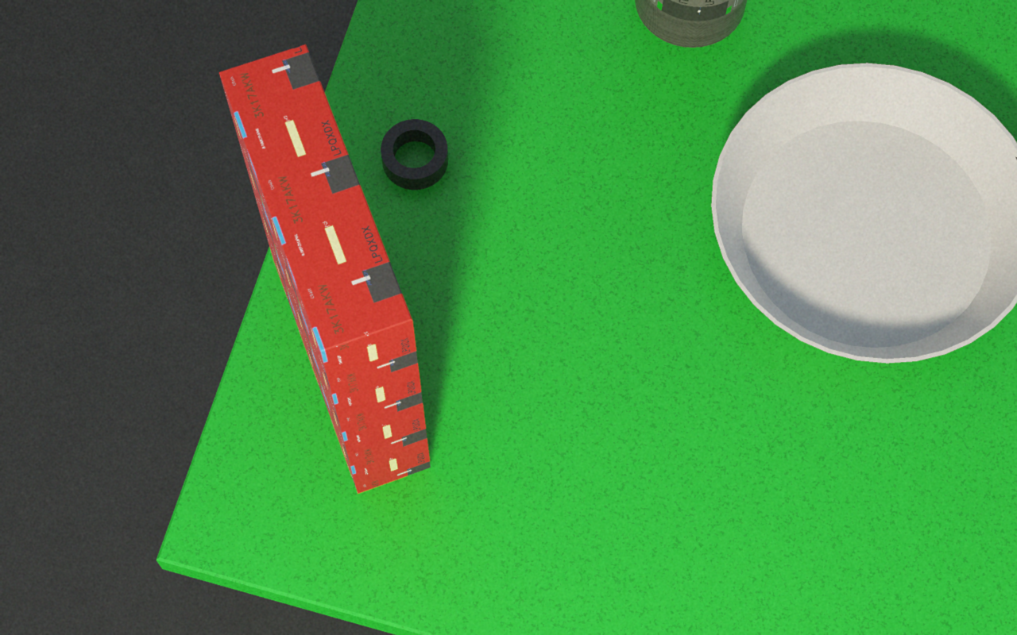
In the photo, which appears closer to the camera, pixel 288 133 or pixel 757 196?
pixel 288 133

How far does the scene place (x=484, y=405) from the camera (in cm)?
132.9

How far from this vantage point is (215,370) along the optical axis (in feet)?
7.458

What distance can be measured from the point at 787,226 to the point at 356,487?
37.7 centimetres

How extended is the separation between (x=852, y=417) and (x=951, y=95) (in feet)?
0.844

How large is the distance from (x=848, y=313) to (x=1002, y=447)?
14.5 cm

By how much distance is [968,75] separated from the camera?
4.693ft

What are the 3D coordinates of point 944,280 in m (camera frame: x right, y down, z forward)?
(0.322, -0.027, 1.362)

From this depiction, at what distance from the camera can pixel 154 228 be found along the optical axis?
7.689 ft

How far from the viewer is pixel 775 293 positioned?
1358mm

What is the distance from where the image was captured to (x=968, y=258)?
136.9 cm

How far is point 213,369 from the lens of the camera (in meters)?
2.274

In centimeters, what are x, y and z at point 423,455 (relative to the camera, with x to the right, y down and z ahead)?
(-5.9, 9.6, 127.9)

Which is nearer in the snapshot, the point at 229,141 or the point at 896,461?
the point at 896,461

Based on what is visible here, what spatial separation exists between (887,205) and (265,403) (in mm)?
486

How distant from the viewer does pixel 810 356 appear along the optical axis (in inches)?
52.91

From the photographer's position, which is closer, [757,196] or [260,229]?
[757,196]
